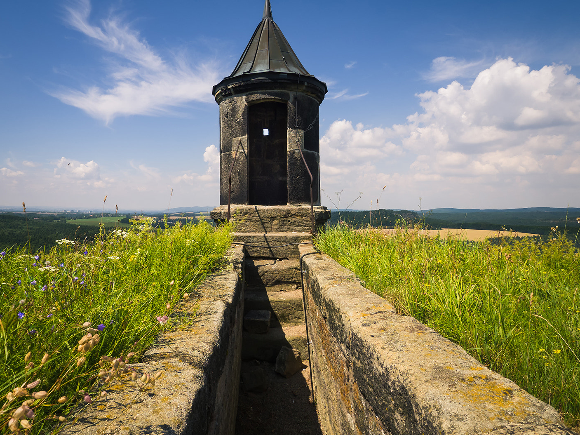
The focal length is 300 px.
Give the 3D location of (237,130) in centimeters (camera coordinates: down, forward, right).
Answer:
(-160, 529, -97)

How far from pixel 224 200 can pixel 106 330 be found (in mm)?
4369

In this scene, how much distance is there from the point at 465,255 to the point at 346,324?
158 centimetres

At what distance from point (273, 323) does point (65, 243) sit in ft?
9.33

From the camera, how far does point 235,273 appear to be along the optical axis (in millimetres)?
3091

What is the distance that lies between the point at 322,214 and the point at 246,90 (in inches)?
102

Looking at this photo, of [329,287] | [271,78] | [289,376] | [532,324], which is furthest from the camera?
[271,78]

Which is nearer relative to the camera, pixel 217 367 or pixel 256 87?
pixel 217 367

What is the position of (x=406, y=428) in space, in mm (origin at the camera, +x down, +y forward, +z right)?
(841, 1252, 463)

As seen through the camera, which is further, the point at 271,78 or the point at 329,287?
the point at 271,78

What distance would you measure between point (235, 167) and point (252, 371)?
10.9 ft

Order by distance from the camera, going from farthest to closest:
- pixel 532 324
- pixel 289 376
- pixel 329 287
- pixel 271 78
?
pixel 271 78 > pixel 289 376 > pixel 329 287 > pixel 532 324

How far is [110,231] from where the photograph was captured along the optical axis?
2867 millimetres

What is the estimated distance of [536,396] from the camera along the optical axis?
132 centimetres

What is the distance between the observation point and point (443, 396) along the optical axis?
1100 millimetres

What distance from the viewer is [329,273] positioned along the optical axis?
2.98m

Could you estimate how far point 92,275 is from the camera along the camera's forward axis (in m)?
1.91

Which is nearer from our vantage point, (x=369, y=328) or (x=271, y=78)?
(x=369, y=328)

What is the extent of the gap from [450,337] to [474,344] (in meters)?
0.14

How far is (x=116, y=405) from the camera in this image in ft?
3.39

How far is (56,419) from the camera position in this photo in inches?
37.7

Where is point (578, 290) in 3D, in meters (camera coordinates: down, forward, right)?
(0.48, 2.07, 1.89)

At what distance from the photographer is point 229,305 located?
7.54ft
